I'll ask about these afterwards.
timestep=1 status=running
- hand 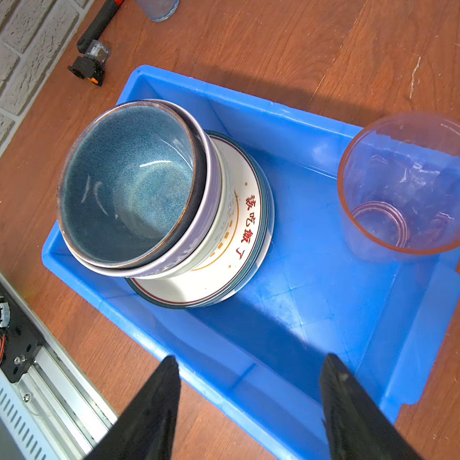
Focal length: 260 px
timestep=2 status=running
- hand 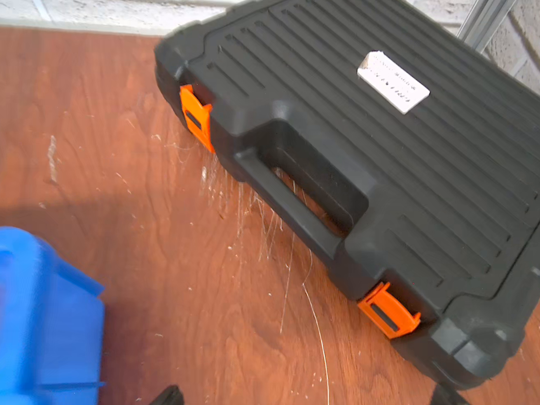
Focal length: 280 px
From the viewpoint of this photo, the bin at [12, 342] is 124 mm away.
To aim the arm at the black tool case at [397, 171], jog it 74 mm to the right and 36 mm up.
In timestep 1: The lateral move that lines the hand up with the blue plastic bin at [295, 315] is 54 mm to the right.
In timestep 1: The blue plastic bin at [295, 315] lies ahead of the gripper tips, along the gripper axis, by 153 mm.
